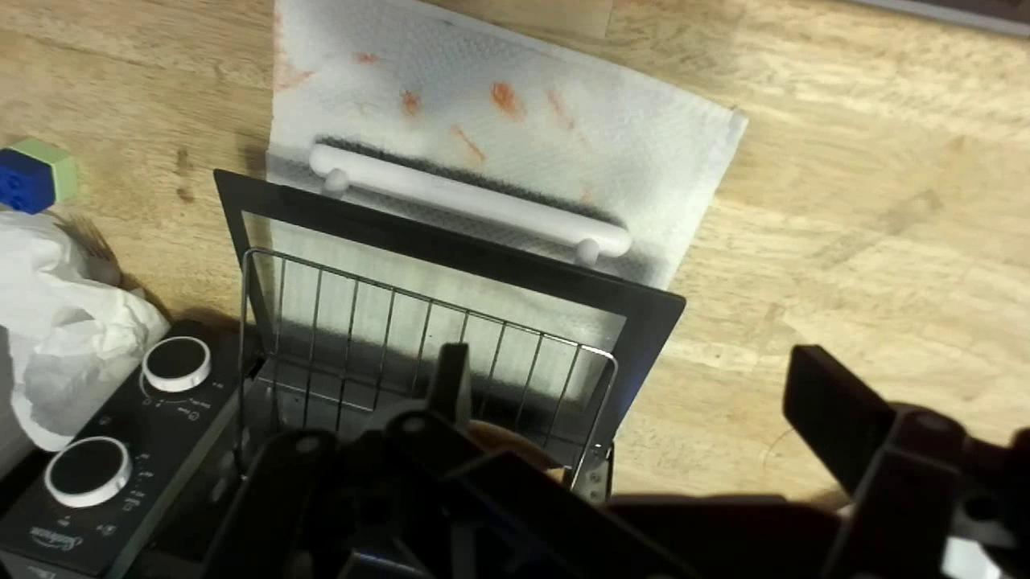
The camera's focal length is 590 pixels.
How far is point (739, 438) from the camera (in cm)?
47.2
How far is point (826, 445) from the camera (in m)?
0.139
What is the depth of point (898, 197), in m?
0.334
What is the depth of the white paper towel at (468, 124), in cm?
35.7
